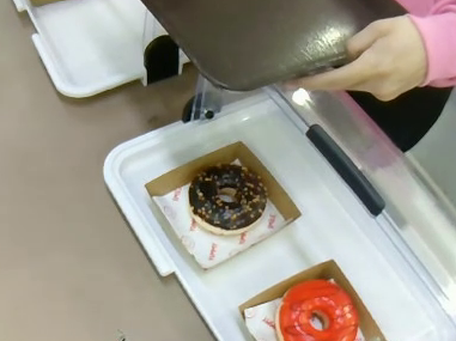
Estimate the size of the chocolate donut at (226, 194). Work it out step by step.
True size ≈ 9.0 cm
Edges: (189, 199), (266, 199)
Size in the image = 266 − 189 = 77 px
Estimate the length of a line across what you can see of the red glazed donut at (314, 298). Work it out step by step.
True size ≈ 9.1 cm
Edges: (275, 321), (358, 321)
Size in the image = 358 − 275 = 83 px
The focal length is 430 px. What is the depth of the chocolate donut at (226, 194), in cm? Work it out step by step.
Depth = focal length × true size ÷ size in the image = 430 × 9.0 ÷ 77 = 50.3 cm
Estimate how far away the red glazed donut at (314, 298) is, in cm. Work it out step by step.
Depth = focal length × true size ÷ size in the image = 430 × 9.1 ÷ 83 = 47.1 cm
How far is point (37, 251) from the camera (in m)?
0.470
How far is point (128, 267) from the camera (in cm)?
48.1
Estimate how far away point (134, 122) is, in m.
0.577
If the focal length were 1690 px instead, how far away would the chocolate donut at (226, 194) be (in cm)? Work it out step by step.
Depth = focal length × true size ÷ size in the image = 1690 × 9.0 ÷ 77 = 197.5 cm
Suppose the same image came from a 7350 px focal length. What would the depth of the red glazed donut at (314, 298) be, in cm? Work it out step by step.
Depth = focal length × true size ÷ size in the image = 7350 × 9.1 ÷ 83 = 805.8 cm
